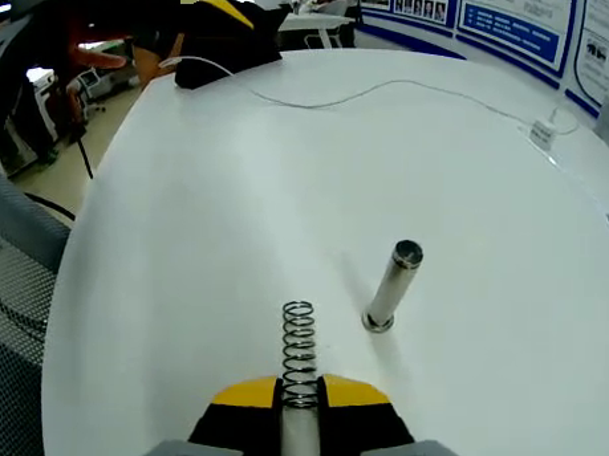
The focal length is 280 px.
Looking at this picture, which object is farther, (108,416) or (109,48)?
(109,48)

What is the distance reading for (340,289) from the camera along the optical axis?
0.151 m

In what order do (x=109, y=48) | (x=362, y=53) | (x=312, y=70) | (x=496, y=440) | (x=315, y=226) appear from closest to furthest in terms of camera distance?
(x=496, y=440) → (x=315, y=226) → (x=312, y=70) → (x=362, y=53) → (x=109, y=48)

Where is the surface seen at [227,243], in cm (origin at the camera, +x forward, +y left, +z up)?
(17.6, 5.0, -1.0)

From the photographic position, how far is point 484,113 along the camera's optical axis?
349 mm

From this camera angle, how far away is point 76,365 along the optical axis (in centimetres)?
11.2

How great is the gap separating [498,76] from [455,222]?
80.3 cm

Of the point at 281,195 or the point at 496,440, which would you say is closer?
the point at 496,440

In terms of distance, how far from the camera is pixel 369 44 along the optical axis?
11.261 ft

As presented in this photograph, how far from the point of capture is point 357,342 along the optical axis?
129 millimetres

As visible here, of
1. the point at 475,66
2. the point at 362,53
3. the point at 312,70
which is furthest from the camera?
the point at 475,66

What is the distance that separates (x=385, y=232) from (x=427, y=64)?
602 mm

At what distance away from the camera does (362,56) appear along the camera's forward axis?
0.549 meters

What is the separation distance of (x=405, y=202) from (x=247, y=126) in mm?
189

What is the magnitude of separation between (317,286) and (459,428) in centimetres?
11.0

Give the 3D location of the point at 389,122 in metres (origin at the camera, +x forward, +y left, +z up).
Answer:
(0.293, -0.096, 0.121)

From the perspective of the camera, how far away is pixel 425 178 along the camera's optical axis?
0.221 meters

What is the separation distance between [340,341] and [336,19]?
7.168ft

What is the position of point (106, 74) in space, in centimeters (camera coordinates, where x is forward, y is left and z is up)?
(300.1, 298.3, 240.9)

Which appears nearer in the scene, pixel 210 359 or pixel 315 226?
pixel 210 359

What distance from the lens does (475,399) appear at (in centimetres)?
10.2

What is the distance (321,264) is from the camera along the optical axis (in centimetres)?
16.3

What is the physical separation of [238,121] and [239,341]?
0.253 metres
